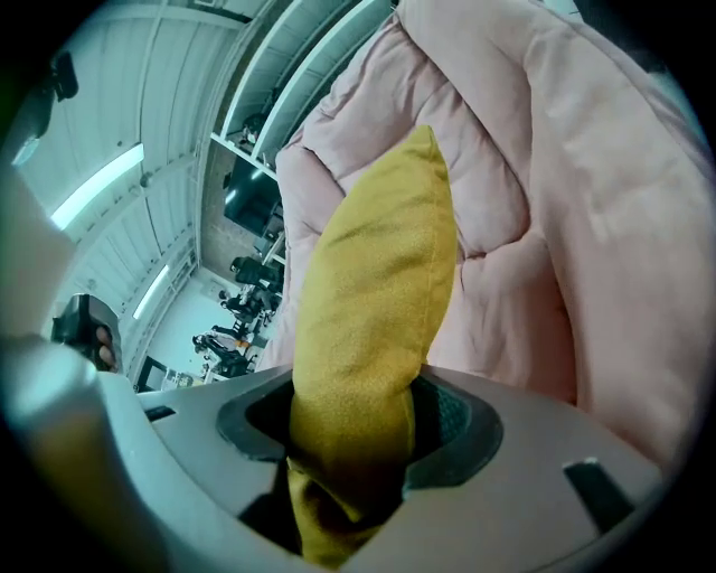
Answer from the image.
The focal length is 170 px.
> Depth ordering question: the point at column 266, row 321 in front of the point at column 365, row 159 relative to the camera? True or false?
False.
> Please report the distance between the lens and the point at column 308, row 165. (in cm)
39.1 cm.
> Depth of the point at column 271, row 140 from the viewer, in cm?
128.4 cm.
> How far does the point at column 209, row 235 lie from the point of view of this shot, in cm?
303.6 cm.
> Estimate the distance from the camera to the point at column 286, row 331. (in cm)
30.9 cm.
